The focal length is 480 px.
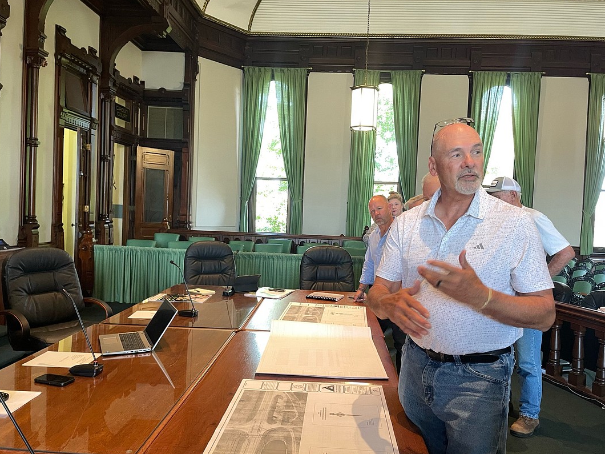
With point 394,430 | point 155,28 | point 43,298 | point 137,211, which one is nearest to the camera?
point 394,430

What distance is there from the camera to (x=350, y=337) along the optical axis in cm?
225

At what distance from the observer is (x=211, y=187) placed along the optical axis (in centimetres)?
953

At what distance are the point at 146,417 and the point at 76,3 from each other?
277 inches

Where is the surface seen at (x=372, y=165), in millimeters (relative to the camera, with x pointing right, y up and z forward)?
(1405, 1216, 9638)

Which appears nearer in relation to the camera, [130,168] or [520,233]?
[520,233]

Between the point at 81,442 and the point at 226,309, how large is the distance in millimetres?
1750

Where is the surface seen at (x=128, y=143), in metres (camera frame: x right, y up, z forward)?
(-3.10, 1.48, 8.64)

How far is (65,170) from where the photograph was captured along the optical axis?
7420 millimetres

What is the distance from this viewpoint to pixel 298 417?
135 centimetres

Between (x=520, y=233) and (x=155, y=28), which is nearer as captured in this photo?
(x=520, y=233)

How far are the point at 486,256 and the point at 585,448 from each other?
2.19m

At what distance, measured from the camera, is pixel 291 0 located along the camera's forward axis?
9.58m

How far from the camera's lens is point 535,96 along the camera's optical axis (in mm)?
9378

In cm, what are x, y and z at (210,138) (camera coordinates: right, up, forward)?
(-180, 172, 947)

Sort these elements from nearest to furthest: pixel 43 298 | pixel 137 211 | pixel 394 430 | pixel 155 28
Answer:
pixel 394 430 < pixel 43 298 < pixel 155 28 < pixel 137 211

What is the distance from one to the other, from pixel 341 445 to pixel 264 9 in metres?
9.85

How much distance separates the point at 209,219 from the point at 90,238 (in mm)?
3357

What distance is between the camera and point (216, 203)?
962 cm

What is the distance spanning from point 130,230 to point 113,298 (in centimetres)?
339

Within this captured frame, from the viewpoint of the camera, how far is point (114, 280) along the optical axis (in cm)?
570

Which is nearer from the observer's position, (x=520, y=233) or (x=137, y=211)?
(x=520, y=233)

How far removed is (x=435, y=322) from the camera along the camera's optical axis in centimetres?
140
